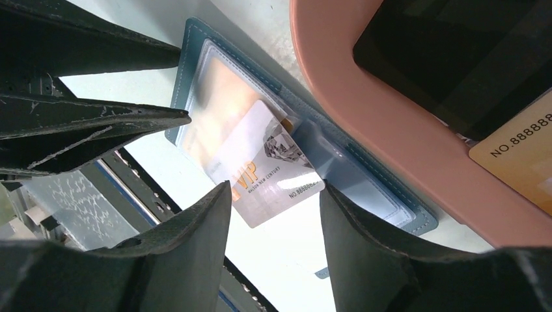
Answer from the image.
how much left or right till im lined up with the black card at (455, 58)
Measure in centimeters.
5.7 centimeters to the right
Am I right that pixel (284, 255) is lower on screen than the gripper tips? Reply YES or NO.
YES
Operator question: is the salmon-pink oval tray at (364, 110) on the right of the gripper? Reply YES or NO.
YES
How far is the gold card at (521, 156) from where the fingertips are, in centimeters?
approximately 10.2 centimeters
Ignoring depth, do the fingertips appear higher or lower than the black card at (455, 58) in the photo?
lower
